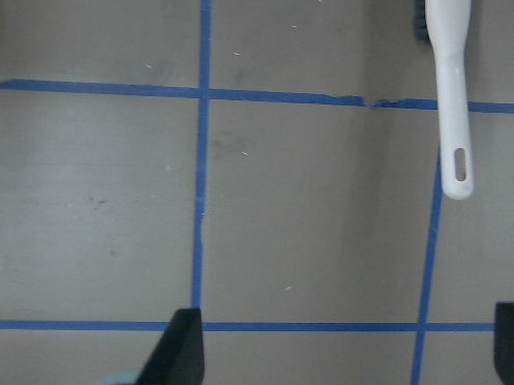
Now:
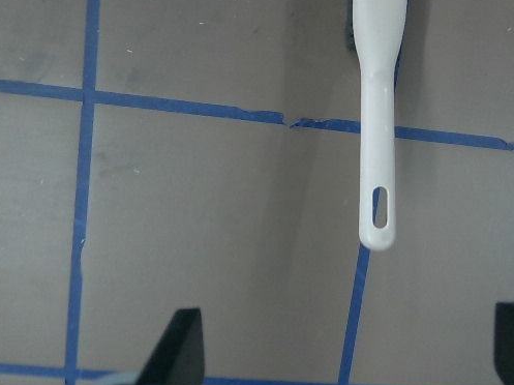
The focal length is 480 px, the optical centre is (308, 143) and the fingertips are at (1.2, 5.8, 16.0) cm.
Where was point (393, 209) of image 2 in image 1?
[471, 165]
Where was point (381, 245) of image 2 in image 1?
[463, 195]
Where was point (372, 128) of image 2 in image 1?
[448, 101]
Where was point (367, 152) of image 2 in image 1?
[446, 120]
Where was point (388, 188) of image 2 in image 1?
[466, 149]
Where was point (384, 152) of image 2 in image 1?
[460, 120]
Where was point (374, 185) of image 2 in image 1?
[454, 146]
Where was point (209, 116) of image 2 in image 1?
[303, 103]
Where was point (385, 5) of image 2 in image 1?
[454, 0]
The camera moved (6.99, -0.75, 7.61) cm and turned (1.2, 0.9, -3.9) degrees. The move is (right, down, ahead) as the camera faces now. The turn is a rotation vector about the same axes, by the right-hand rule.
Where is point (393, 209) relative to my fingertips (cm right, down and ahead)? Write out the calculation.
In image 1: (471, 165)
Lens distortion: small
With the camera's turn undone = (471, 165) rotated by (-1.2, -0.9, 3.9) degrees = (461, 186)
Disparity in x = 461 − 393 = 68 px
Pixels from centre = 461 − 308 = 153 px
Depth = (focal length × move right − pixels from centre × move ahead) ÷ disparity = (480 × 6.99 − 153 × 7.61) ÷ 68 = (3355.2 − 1164.33) ÷ 68 = 2190.87 ÷ 68 = 32.2 cm
Right of the camera = (x − centre x) × depth ÷ focal length = (393 − 308) × 32.2 ÷ 480 = 5.7 cm
Down from the camera = (y − centre y) × depth ÷ focal length = (209 − 143) × 32.2 ÷ 480 = 4.4 cm
From the fingertips = (right, down, depth) − fingertips = (5.7, 4.4, 32.2) − (1.2, 5.8, 16.0) = (4.5, -1.4, 16.2) cm
Is that point where the fingertips would close? no
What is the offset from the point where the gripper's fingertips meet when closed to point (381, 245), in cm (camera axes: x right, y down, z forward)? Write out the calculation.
In image 1: (463, 195)
Lens distortion: small
With the camera's turn undone = (463, 195) rotated by (-1.2, -0.9, 3.9) degrees = (451, 215)
Disparity in x = 451 − 381 = 70 px
Pixels from centre = 451 − 308 = 143 px
Depth = (focal length × move right − pixels from centre × move ahead) ÷ disparity = (480 × 6.99 − 143 × 7.61) ÷ 70 = (3355.2 − 1088.23) ÷ 70 = 2266.97 ÷ 70 = 32.4 cm
Right of the camera = (x − centre x) × depth ÷ focal length = (381 − 308) × 32.4 ÷ 480 = 4.9 cm
Down from the camera = (y − centre y) × depth ÷ focal length = (245 − 143) × 32.4 ÷ 480 = 6.9 cm
From the fingertips = (right, down, depth) − fingertips = (4.9, 6.9, 32.4) − (1.2, 5.8, 16.0) = (3.7, 1.1, 16.4) cm
Is that point where the fingertips would close? no
